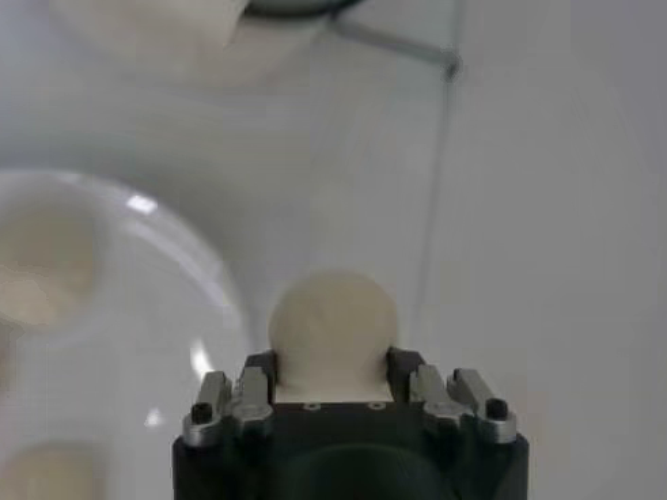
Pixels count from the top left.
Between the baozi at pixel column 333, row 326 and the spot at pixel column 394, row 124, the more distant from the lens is the spot at pixel column 394, row 124.
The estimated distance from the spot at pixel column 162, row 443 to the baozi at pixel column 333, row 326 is 23.7 cm.
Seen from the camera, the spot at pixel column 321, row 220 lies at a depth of 45.9 cm.
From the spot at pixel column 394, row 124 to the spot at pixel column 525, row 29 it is 16.4 cm.
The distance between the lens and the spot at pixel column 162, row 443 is 36.9 cm.
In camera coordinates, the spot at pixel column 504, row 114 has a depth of 47.4 cm.
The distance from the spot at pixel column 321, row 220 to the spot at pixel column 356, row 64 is 17.6 cm.
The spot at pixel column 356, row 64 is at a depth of 48.6 cm.
